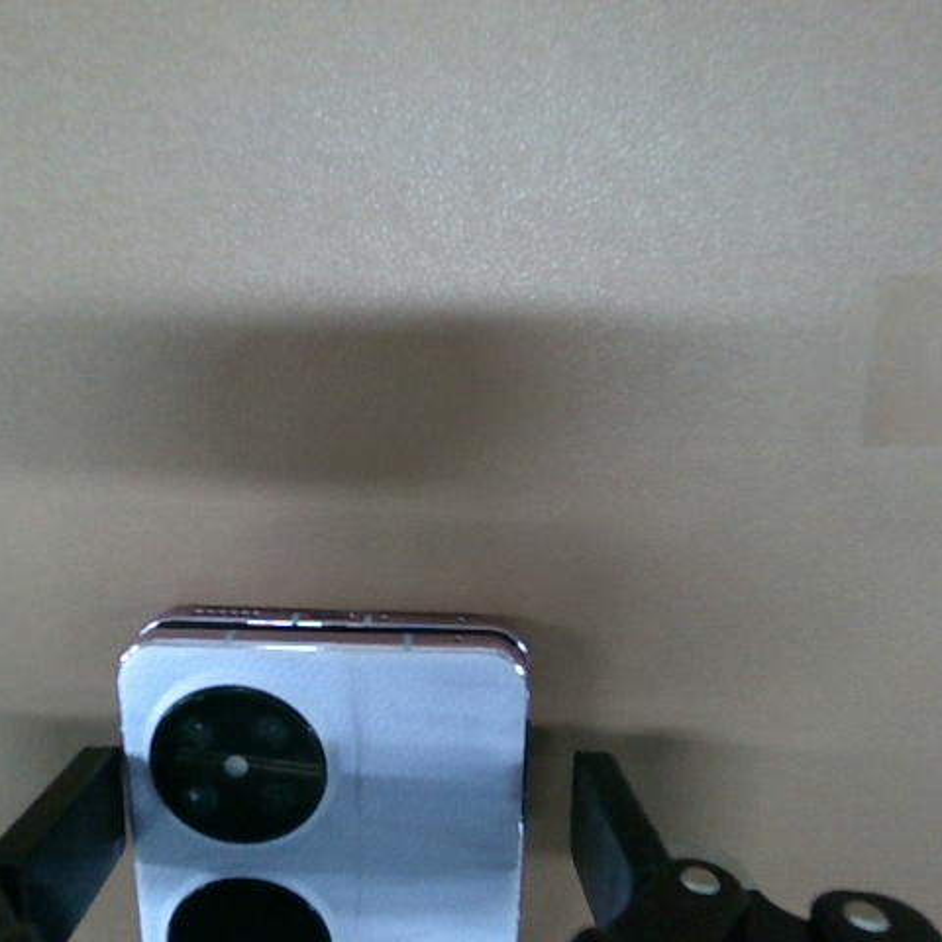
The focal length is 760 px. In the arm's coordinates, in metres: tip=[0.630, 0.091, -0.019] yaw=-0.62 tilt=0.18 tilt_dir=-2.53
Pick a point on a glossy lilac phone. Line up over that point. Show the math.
Glossy lilac phone: at (322, 776)
Spot straight below the gripper: (350, 767)
Gap right in the picture: about -0.002 m
Gap up in the picture: about 0.013 m
Picture right, in the arm's axes = (cos(yaw), sin(yaw)) = (cos(-0.62), sin(-0.62)) = (0.814, -0.581)
Picture up, in the arm's axes = (-sin(yaw), cos(yaw)) = (0.581, 0.814)
Move = gap right * picture right + gap up * picture up = -0.002 * (0.814, -0.581) + 0.013 * (0.581, 0.814) = (0.006, 0.012) m
New position = tip + move = (0.630, 0.091) + (0.006, 0.012) = (0.636, 0.103) m
Distance to move = sqrt(0.006^2 + 0.012^2) = 0.013 m
Lined up already (within 0.02 m)? 0.013 < 0.02, so yes
